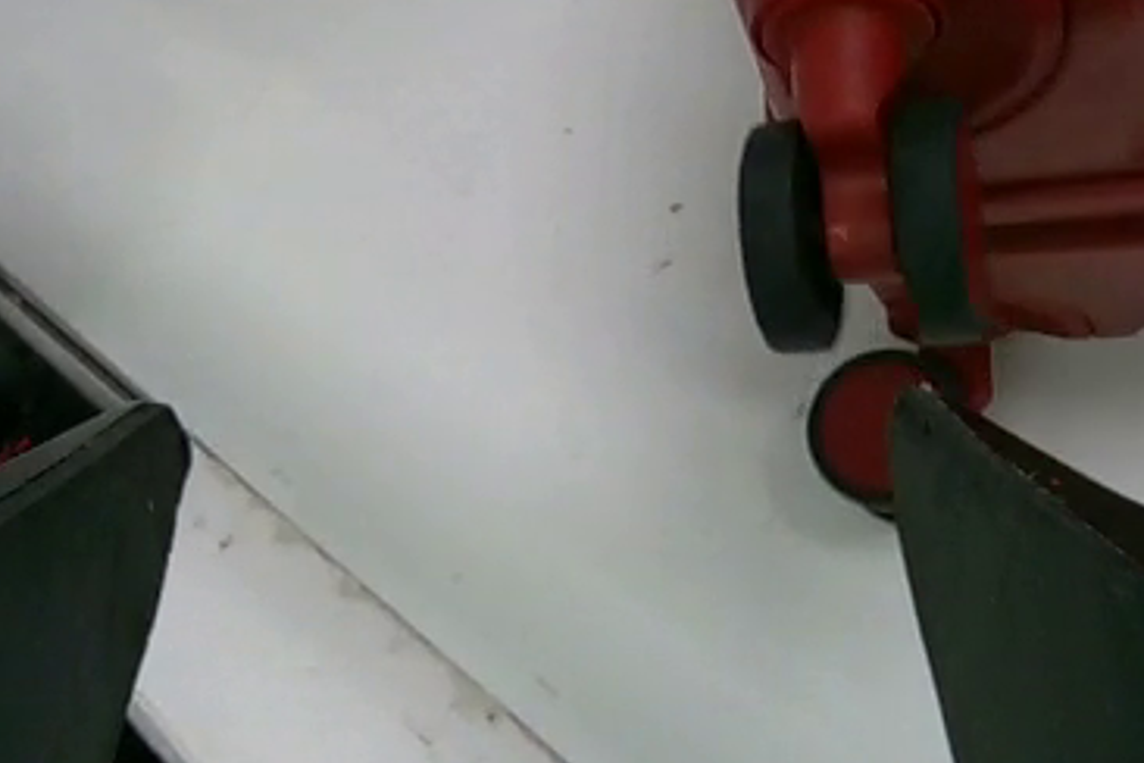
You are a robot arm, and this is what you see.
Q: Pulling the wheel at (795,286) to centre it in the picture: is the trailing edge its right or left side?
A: right
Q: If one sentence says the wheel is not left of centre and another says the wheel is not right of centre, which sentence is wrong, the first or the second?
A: the second
